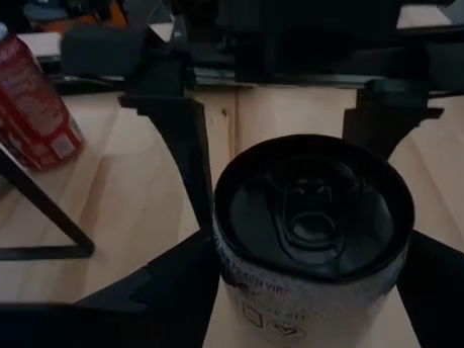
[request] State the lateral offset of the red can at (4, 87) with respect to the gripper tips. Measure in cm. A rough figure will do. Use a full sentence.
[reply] Taken left-right from the claw, the red can at (4, 87) is located 23 cm left.
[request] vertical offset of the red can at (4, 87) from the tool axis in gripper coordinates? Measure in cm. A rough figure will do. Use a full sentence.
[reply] For the arm to point straight at the red can at (4, 87), its up/down shift in the gripper frame is 4 cm up.
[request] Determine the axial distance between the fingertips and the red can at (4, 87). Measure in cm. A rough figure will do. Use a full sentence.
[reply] Along the tool axis, the red can at (4, 87) sits beyond the tool tip by 17 cm.
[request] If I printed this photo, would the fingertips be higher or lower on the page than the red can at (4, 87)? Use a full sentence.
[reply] In the photo, the fingertips appear lower than the red can at (4, 87).
